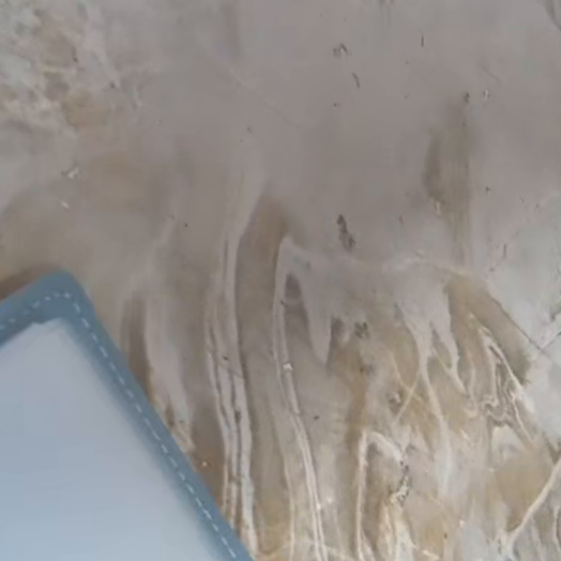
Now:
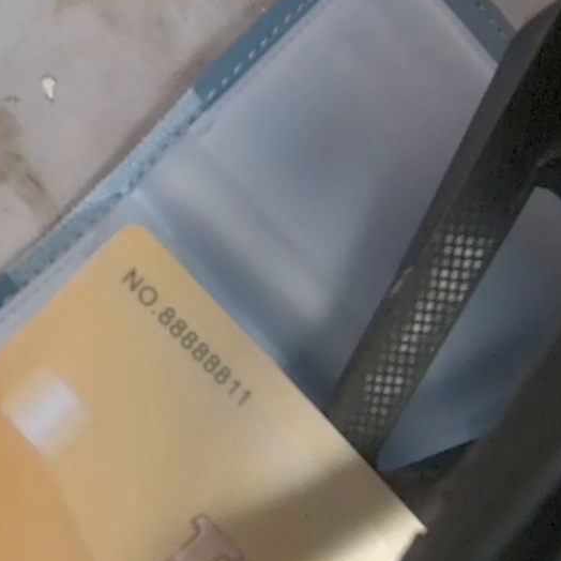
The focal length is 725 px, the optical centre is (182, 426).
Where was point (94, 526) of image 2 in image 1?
out of view
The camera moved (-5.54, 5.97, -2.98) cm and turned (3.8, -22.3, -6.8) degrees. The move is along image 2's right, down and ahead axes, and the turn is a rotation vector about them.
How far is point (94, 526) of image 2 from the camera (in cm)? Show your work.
Match in image 1: out of view, so can't triangulate
Estimated depth ≈ 10.0 cm
